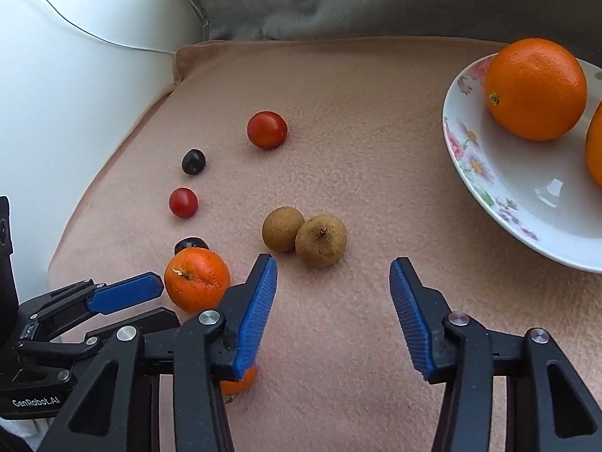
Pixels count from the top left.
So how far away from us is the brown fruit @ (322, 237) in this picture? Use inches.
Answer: Approximately 5.6 inches.
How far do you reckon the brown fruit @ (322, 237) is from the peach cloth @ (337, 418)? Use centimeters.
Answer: Just about 9.2 centimeters.
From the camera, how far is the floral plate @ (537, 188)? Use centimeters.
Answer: I'd estimate 13.4 centimeters.
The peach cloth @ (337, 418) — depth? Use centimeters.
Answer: 10.3 centimeters, roughly.
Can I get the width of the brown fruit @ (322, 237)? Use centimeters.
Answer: Just about 2.9 centimeters.
